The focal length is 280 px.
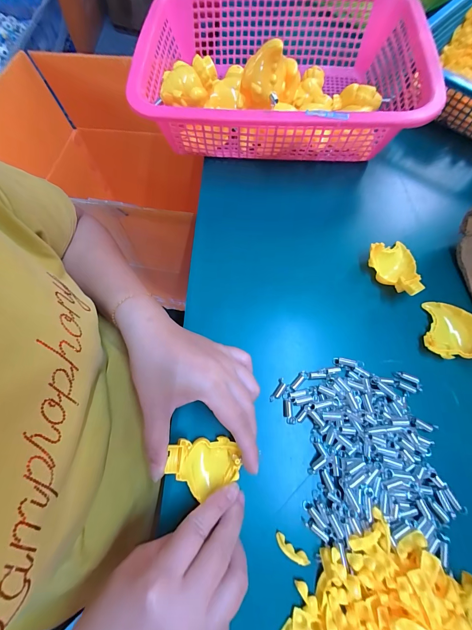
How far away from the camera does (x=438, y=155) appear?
41.3cm

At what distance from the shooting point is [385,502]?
247 mm

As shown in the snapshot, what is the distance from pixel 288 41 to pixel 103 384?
1.816 feet

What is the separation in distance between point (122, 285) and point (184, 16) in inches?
16.32

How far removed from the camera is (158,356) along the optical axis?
23.2 cm

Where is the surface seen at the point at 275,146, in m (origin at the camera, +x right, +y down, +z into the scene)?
(0.048, -0.214, 0.340)

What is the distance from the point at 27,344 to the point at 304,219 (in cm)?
39.3

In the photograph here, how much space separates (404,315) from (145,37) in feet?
1.57

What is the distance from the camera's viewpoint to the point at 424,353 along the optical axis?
30.2cm

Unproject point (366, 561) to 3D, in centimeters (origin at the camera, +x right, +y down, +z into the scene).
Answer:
(9.8, 18.6, 23.5)

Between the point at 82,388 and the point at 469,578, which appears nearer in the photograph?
the point at 82,388

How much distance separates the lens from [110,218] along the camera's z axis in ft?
1.49

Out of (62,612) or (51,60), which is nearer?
(62,612)

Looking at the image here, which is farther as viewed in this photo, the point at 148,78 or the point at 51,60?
the point at 51,60

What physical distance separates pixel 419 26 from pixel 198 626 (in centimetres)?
63.1

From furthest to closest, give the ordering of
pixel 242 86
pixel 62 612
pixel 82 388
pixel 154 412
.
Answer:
pixel 242 86 → pixel 62 612 → pixel 154 412 → pixel 82 388

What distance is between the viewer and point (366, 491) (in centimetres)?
24.9

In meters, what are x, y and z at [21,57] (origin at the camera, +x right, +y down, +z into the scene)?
(-0.476, -0.569, 0.547)

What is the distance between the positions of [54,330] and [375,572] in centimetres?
29.9

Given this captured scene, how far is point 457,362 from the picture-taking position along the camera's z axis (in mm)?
298

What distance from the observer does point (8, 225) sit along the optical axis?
0.20m

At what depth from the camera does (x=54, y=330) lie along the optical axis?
0.645ft

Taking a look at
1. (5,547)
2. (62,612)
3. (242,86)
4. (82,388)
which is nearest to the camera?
(5,547)
